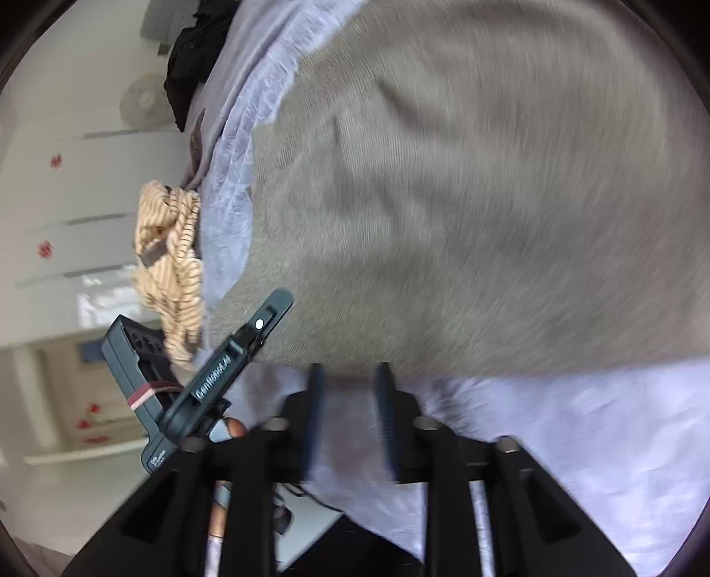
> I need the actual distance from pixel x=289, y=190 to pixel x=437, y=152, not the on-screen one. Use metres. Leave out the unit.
0.160
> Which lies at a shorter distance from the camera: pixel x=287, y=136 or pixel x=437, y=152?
pixel x=437, y=152
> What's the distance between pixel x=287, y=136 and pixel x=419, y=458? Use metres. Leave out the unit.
0.285
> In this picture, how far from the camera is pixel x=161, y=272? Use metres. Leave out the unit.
0.595
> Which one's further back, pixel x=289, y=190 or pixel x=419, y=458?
pixel x=289, y=190
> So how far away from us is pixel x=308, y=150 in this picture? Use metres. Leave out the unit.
0.214
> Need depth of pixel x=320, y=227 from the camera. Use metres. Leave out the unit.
0.211
